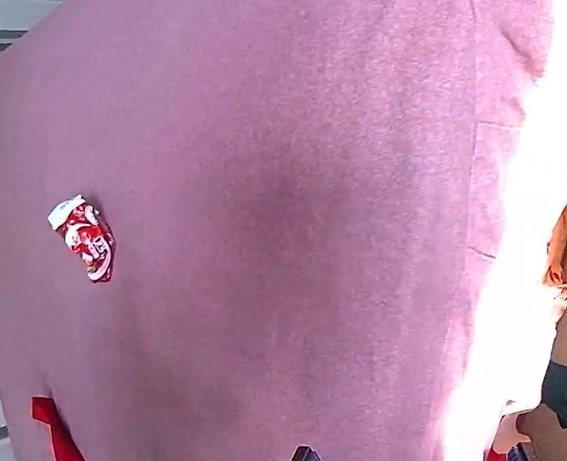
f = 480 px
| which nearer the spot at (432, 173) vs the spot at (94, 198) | spot at (432, 173) |
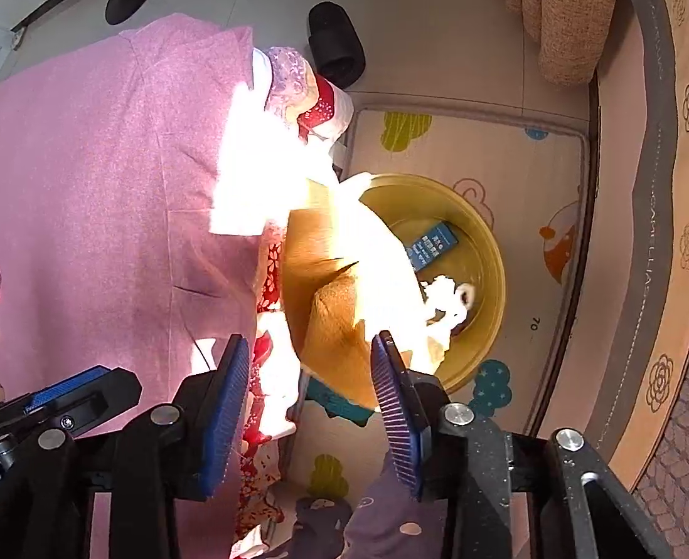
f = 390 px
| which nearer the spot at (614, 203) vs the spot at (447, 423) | spot at (447, 423) |
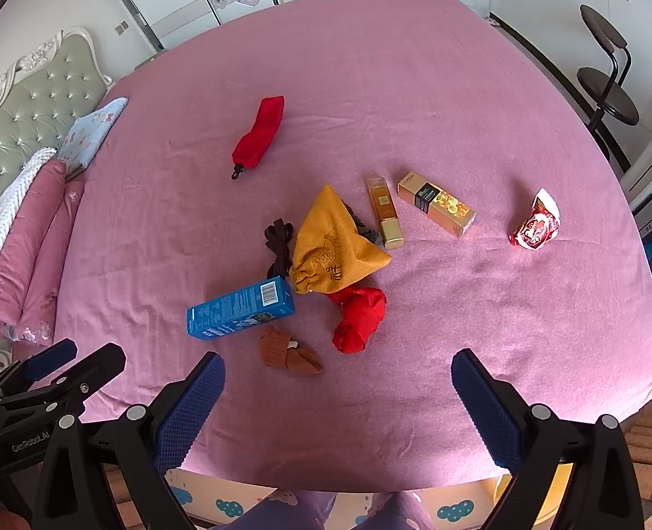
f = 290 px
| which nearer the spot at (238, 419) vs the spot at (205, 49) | spot at (238, 419) |
